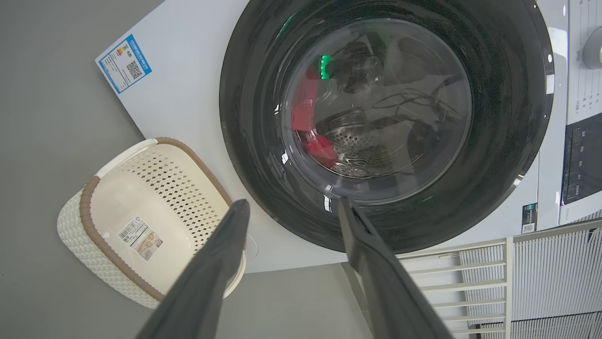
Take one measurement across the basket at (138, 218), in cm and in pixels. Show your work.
Real span: about 22.1 cm
Opposite edges: (96, 274), (191, 150)
Span in pixels = sqrt((191 - 96)^2 + (274 - 150)^2) = 156 px
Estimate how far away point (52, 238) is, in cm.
29.7
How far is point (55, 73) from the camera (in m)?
0.34
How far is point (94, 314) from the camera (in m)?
0.32
